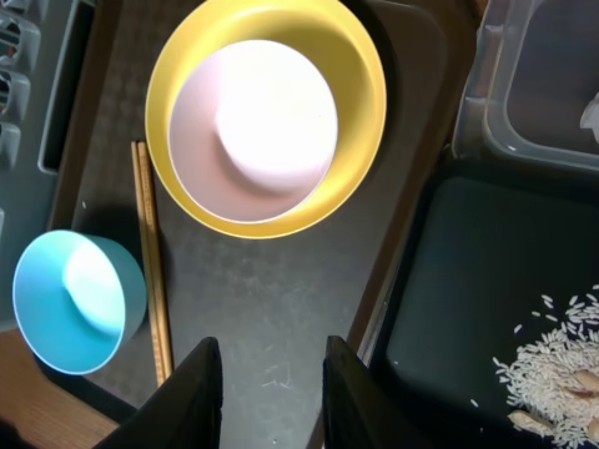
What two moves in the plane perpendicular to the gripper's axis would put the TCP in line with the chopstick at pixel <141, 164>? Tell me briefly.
Go 4.3 inches left and 1.1 inches down.

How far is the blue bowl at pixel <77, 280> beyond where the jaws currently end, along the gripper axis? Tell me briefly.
Estimated 9.7 inches.

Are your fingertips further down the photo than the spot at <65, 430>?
No.

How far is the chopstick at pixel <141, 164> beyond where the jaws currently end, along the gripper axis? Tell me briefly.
Estimated 10.4 inches.

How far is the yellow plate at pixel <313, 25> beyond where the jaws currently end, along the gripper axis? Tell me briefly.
Estimated 10.1 inches.

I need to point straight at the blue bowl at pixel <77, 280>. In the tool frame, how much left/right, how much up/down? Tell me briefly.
It's 7.0 inches left and 5.3 inches down.

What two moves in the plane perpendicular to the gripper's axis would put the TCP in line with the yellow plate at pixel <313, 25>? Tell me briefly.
The gripper should go 1.3 inches right and 3.1 inches up.

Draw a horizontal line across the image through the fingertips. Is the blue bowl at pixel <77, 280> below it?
No.

